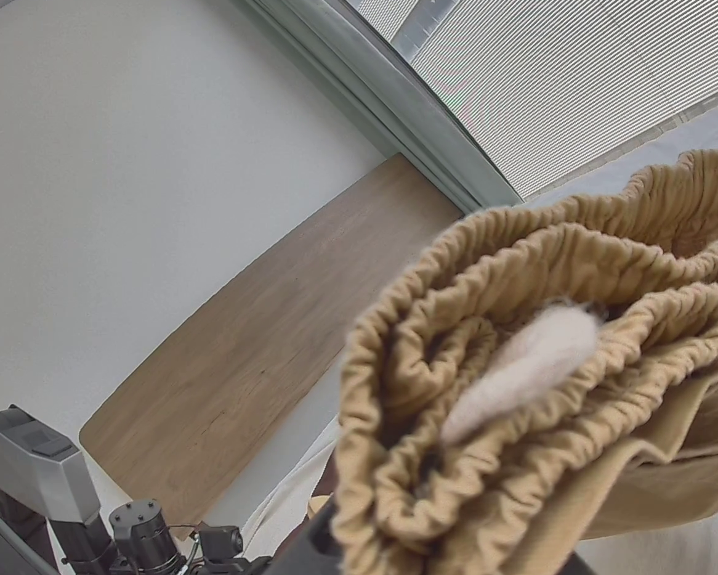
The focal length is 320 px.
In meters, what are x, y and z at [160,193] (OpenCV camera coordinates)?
(-0.664, -0.294, 0.971)

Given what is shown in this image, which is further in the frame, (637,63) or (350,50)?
(350,50)

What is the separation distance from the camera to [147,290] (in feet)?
2.938

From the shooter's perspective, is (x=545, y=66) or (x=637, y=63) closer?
(x=637, y=63)

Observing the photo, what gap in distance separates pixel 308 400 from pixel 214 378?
272 mm

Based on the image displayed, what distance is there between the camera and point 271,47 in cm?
126.3

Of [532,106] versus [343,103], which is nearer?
[532,106]

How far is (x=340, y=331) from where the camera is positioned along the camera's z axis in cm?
101.7

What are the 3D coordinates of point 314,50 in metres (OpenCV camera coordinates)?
(-0.228, -0.975, 1.155)

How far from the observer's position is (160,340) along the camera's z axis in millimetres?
877

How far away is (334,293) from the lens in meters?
1.045

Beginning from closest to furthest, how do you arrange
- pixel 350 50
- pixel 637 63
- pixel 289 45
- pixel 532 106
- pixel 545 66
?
pixel 637 63 → pixel 545 66 → pixel 532 106 → pixel 350 50 → pixel 289 45

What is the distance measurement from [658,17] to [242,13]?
171.8 cm

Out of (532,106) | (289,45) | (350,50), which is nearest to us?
(532,106)

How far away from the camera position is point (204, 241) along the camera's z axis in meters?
0.993

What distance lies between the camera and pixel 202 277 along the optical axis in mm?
967

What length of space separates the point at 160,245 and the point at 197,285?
176 mm

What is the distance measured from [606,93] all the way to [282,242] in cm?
113.9

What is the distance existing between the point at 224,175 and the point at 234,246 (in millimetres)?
263

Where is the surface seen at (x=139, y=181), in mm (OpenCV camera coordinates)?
(-740, -330, 948)

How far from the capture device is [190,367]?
85.1 cm

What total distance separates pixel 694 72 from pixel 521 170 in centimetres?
70.0

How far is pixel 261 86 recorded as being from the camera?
3.936ft
